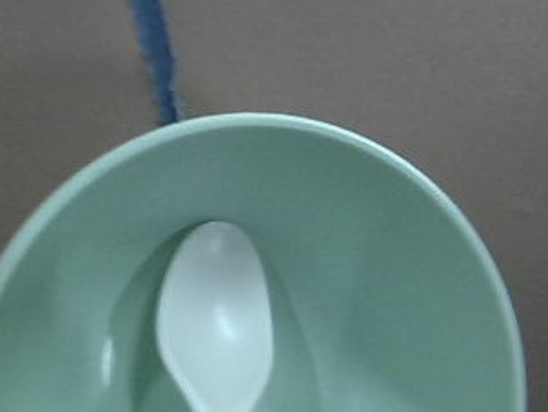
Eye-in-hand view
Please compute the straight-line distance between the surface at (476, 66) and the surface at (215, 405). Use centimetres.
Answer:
I'd say 13.6 centimetres.
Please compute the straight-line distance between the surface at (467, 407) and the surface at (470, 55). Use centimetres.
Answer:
I'd say 11.1 centimetres.
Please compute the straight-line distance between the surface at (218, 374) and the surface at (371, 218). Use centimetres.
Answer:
I'd say 5.6 centimetres.
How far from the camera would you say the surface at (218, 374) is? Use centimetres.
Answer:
The surface at (218, 374) sits about 21.8 centimetres away.
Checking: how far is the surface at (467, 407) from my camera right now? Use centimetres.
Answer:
Roughly 22.3 centimetres from the viewpoint.
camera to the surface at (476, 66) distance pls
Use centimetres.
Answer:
27.4 centimetres.
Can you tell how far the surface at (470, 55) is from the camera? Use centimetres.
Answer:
Somewhere near 27.3 centimetres.
